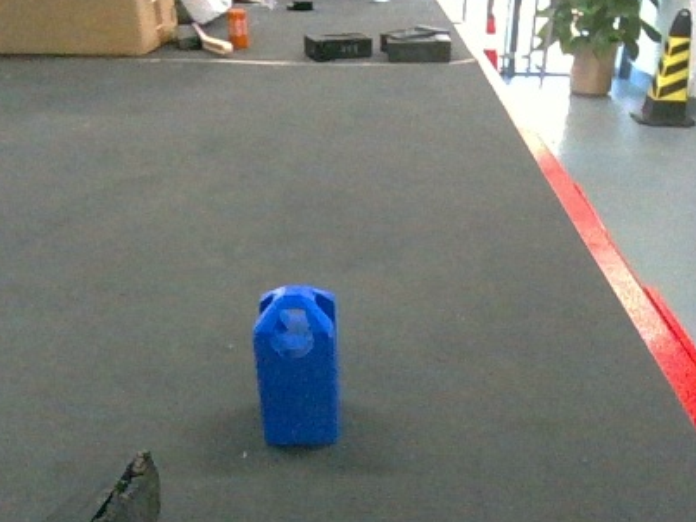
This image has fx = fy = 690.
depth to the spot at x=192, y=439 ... 413 millimetres
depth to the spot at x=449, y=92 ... 1239 millimetres
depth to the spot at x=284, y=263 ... 638 millimetres
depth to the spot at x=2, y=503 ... 370 millimetres
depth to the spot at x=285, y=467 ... 389 millimetres
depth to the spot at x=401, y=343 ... 508 millimetres
